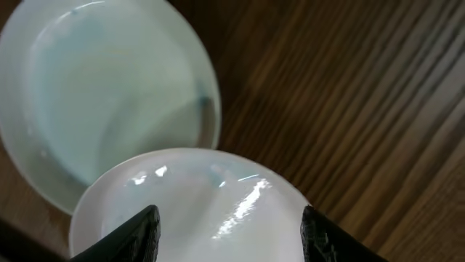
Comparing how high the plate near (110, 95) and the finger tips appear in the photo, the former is higher.
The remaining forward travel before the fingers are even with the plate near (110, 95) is 11 centimeters.
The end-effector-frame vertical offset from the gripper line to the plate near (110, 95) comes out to 2 centimeters up.
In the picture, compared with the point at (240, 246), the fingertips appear higher.
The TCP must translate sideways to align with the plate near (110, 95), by 10 centimeters to the left.
